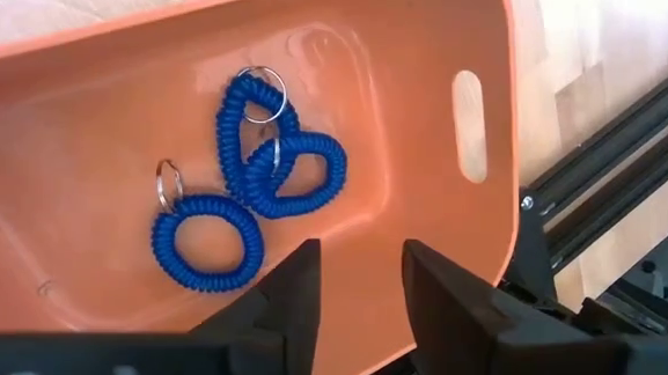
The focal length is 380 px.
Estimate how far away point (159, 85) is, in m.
0.155
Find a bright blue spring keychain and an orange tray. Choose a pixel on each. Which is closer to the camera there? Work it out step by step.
Bright blue spring keychain: pixel (255, 177), depth ~ 17.1 cm
Orange tray: pixel (90, 100), depth ~ 14.8 cm
Comparison: 14.8 < 17.1
Closer to the camera: orange tray
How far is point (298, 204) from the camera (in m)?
0.188
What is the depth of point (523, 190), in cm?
24.6
